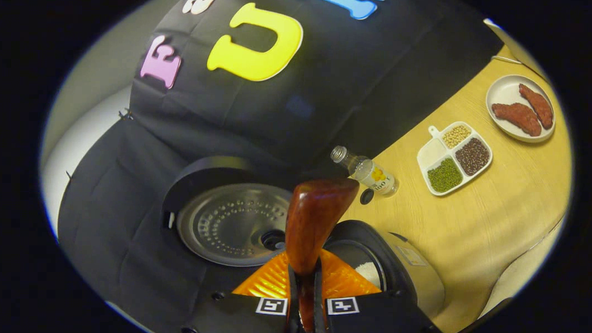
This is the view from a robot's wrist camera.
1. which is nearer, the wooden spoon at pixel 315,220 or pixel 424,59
wooden spoon at pixel 315,220
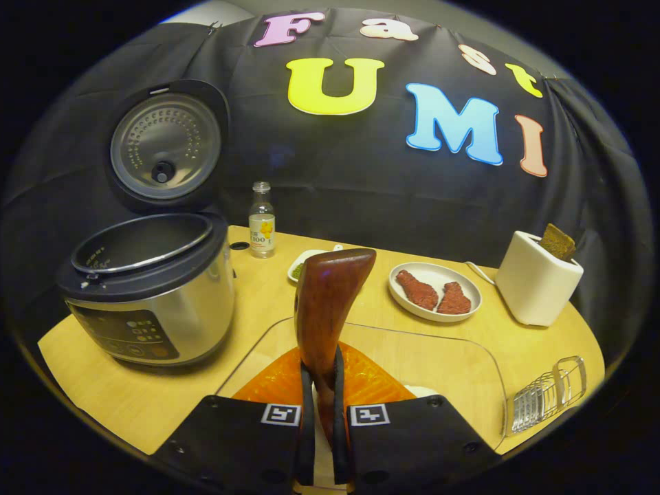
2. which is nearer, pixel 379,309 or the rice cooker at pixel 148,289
rice cooker at pixel 148,289
